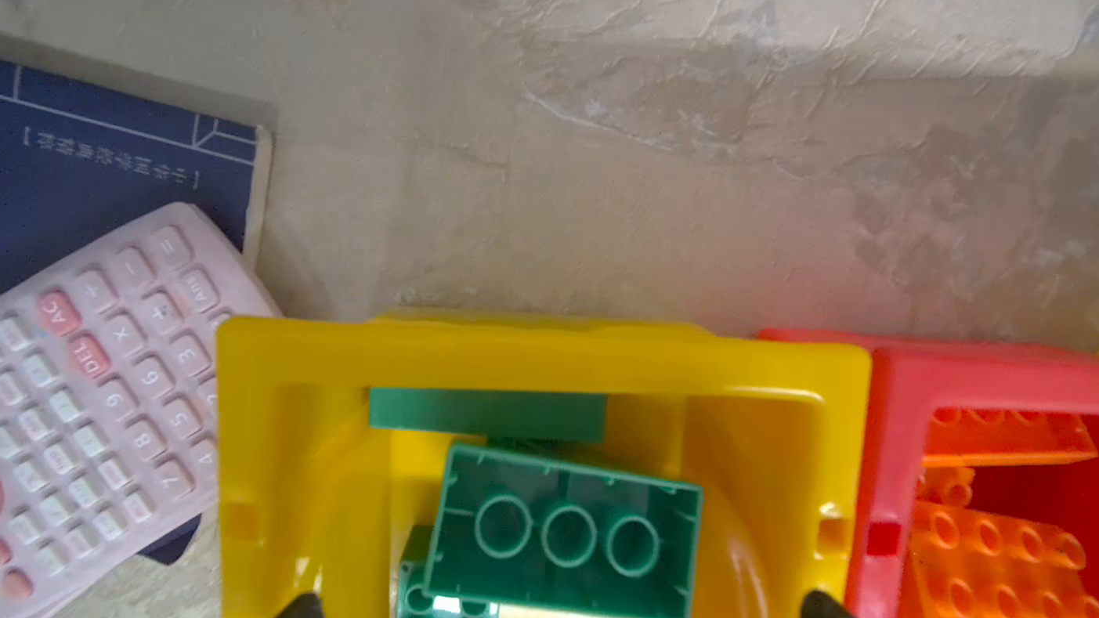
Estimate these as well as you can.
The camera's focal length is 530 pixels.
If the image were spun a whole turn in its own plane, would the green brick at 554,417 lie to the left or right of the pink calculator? right
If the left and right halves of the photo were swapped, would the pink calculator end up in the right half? yes
